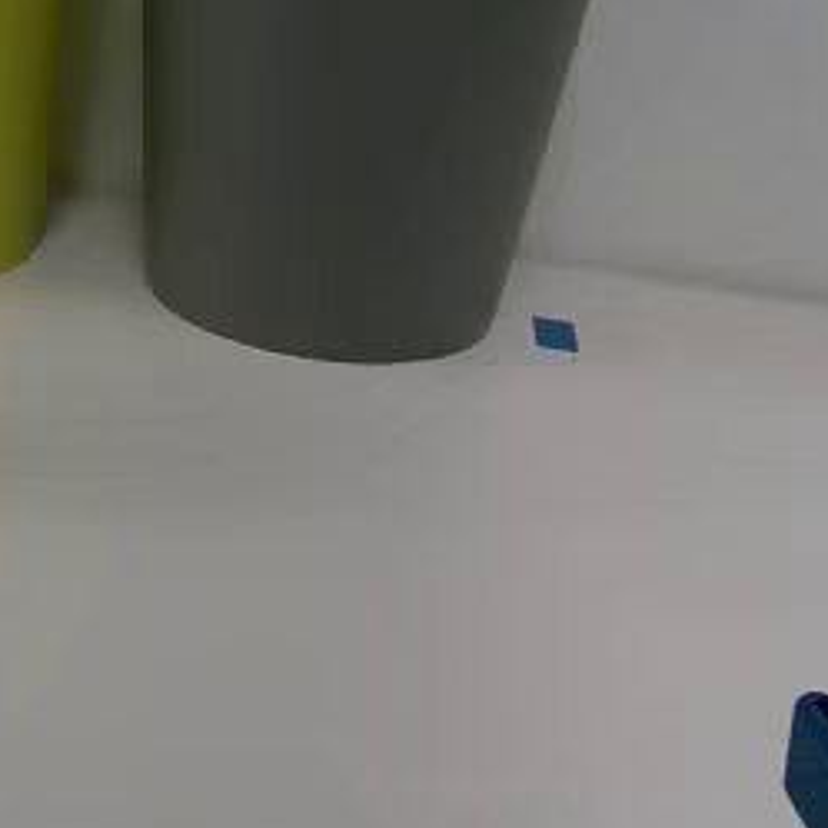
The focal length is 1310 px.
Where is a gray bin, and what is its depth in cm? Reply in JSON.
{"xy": [364, 21], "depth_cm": 46.4}
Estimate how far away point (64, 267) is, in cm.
58.5
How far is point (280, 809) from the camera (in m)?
0.291
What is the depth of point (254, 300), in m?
0.523
